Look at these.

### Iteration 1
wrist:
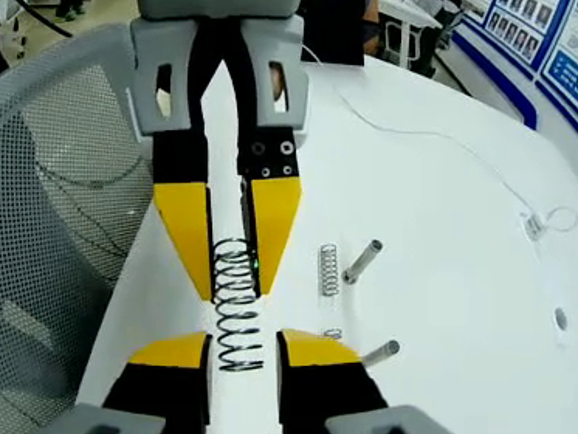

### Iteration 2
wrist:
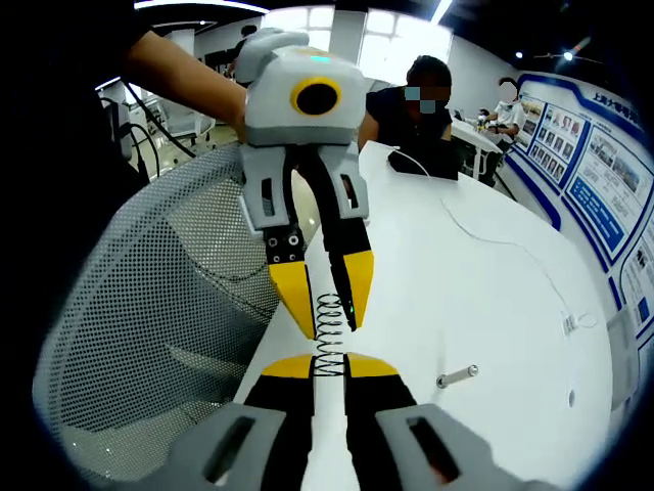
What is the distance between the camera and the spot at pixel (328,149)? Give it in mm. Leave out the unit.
138
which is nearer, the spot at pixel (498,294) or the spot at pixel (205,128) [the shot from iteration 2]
spot at pixel (498,294)
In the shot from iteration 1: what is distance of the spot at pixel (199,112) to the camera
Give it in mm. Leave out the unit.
136
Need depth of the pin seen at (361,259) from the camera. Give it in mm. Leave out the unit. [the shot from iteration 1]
288
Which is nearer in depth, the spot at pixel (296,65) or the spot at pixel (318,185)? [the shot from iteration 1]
spot at pixel (296,65)
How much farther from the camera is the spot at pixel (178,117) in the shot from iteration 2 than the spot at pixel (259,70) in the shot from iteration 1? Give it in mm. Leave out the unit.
1331
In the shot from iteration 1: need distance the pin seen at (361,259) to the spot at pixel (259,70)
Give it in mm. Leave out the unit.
203
